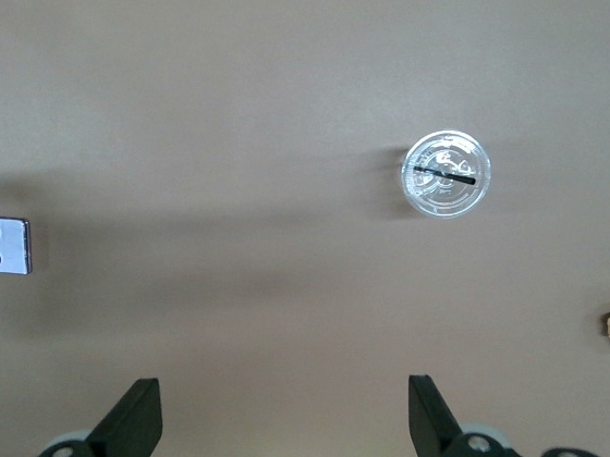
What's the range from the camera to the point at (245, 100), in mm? 596 mm.
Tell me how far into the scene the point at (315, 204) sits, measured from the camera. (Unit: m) 0.615 m.
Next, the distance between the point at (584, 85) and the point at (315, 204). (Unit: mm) 403 mm.
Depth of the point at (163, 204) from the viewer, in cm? 62.9 cm.
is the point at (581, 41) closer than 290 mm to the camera No.
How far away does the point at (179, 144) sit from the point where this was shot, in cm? 61.3 cm.
